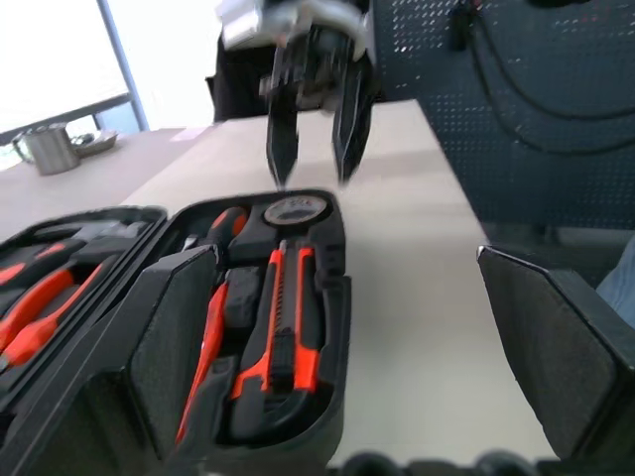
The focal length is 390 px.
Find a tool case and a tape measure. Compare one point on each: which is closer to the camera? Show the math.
Tool case: at (135, 317), depth ≈ 6.6 cm
Tape measure: at (301, 208), depth ≈ 31.8 cm
Comparison: 6.6 < 31.8
Answer: tool case
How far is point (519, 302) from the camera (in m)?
0.08
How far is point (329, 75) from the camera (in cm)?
25.7
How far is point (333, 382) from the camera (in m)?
0.17
